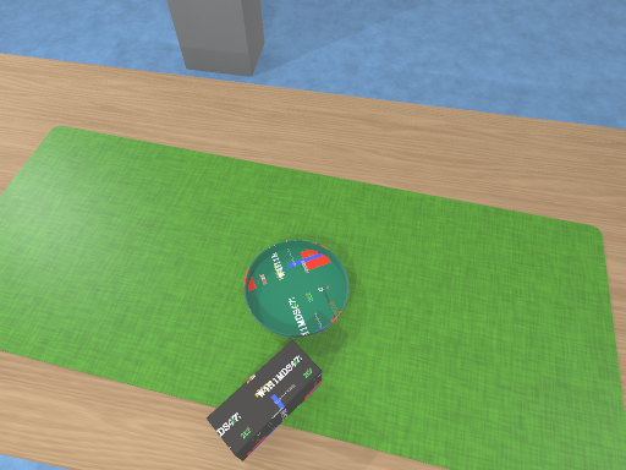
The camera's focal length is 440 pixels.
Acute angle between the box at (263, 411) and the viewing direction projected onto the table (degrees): 46
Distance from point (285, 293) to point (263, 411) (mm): 131
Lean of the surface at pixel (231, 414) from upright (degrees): 90
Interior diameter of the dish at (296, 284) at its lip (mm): 104
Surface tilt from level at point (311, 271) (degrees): 0
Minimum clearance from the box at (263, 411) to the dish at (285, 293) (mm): 14
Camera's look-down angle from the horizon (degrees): 58
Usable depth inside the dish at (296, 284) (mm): 13
